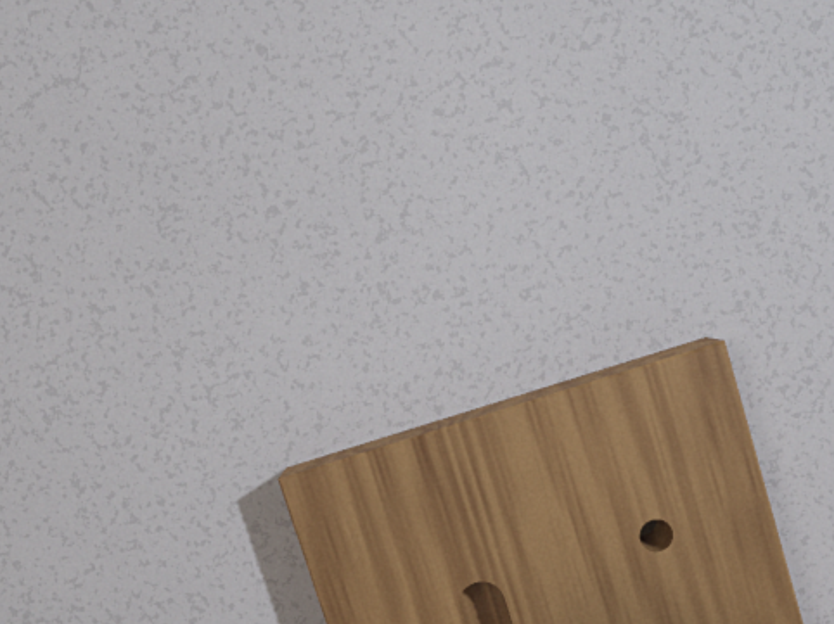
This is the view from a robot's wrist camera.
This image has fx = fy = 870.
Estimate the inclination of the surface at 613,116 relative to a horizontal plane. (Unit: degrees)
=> 0 deg.
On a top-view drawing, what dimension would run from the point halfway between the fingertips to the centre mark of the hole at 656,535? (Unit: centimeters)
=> 4.1cm.
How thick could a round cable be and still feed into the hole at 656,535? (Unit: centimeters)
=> 0.6cm.
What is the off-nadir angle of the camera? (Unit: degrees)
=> 2 deg.
